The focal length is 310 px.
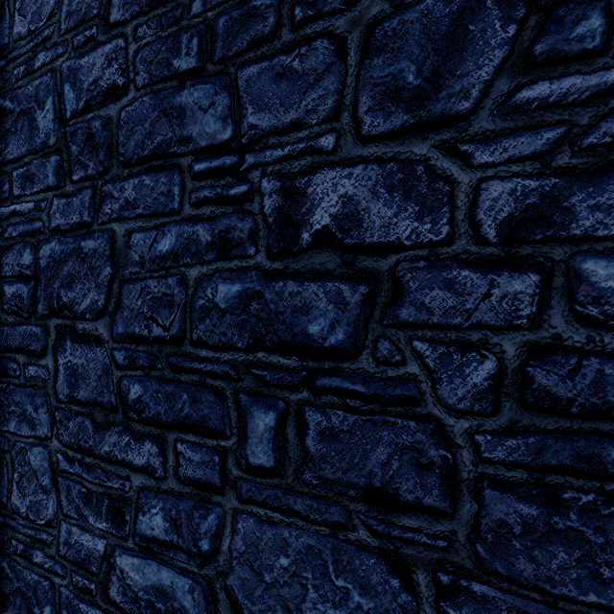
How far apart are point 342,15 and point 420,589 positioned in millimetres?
2351

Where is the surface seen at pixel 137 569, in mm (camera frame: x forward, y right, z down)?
(1776, -980, 1518)

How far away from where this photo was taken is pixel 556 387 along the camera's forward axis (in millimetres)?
1018

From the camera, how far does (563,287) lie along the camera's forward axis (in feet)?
3.32

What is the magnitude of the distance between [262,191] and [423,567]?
5.60ft

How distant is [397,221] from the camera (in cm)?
122

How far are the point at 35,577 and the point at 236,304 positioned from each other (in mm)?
2563

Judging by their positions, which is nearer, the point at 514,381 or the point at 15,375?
the point at 514,381

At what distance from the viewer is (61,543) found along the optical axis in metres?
2.05

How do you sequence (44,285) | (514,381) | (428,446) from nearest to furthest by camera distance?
(514,381), (428,446), (44,285)

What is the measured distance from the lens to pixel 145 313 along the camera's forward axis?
176 cm

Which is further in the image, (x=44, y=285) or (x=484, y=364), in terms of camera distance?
(x=44, y=285)

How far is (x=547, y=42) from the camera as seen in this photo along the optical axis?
103 cm

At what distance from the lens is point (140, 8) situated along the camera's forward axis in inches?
70.6

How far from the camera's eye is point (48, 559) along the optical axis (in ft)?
6.93

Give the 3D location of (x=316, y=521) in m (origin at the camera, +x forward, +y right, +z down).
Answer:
(1.35, 0.04, 0.94)

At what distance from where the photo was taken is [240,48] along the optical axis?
1517 millimetres

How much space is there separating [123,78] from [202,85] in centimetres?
65

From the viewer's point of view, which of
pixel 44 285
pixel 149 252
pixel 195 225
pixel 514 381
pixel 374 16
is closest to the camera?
pixel 514 381

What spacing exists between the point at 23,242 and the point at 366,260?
8.35ft

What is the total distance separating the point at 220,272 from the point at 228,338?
1.09 ft

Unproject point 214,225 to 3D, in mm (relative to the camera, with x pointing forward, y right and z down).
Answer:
(1574, -475, -416)

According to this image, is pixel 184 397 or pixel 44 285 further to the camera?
pixel 44 285
